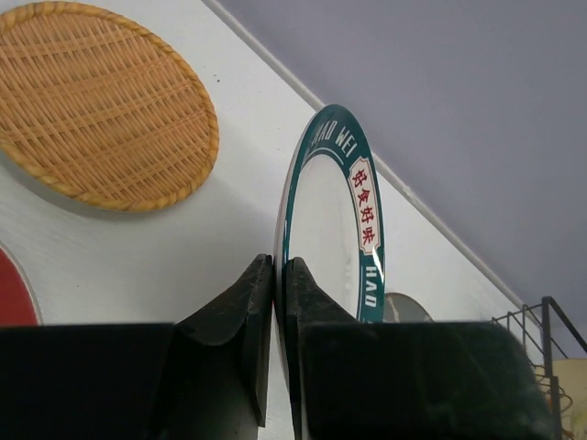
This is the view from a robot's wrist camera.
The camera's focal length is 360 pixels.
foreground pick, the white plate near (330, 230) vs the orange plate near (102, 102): the white plate
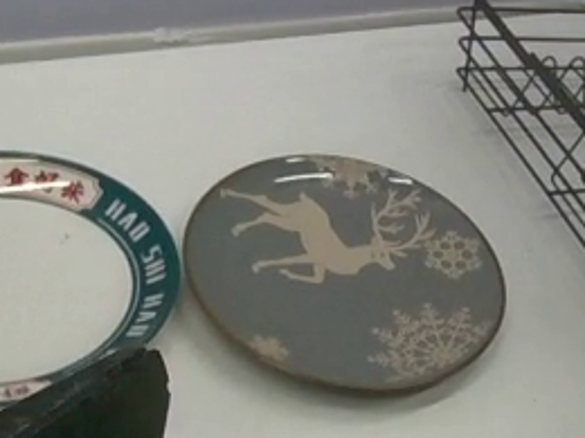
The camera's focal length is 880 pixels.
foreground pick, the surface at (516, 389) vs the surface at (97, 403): the surface at (97, 403)
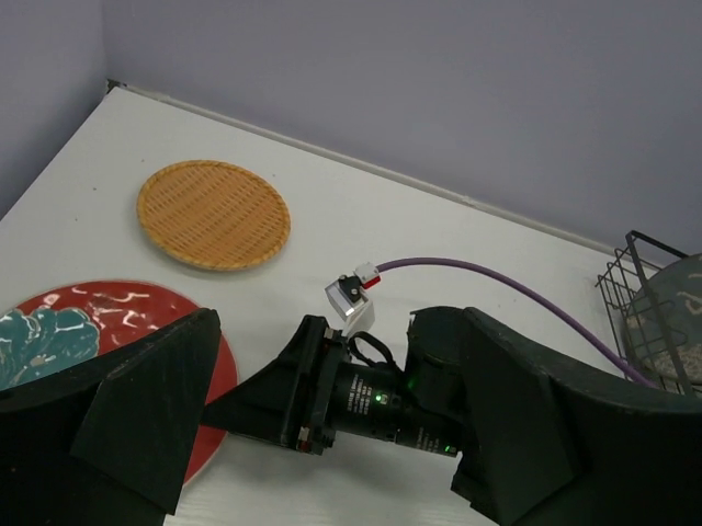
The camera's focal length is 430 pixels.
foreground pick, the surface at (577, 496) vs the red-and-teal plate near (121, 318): the surface at (577, 496)
